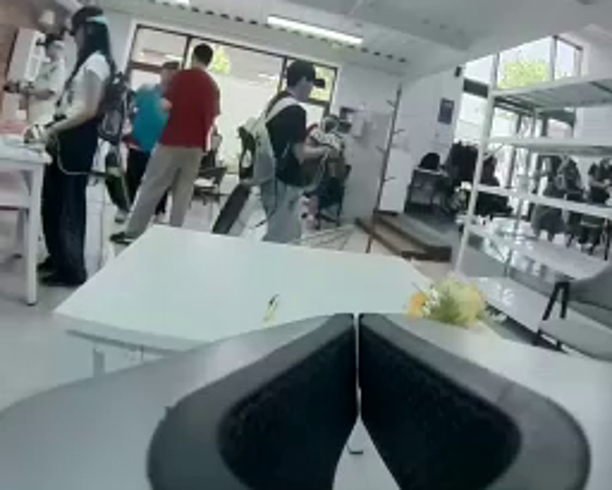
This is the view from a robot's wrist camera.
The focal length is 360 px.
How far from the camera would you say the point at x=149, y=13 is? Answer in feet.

16.0 ft.

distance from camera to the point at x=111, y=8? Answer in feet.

15.7 ft.

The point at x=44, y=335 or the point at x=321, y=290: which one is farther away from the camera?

The point at x=321, y=290.

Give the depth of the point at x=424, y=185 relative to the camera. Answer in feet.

18.6 ft.

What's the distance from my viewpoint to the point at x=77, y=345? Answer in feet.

2.0 ft.

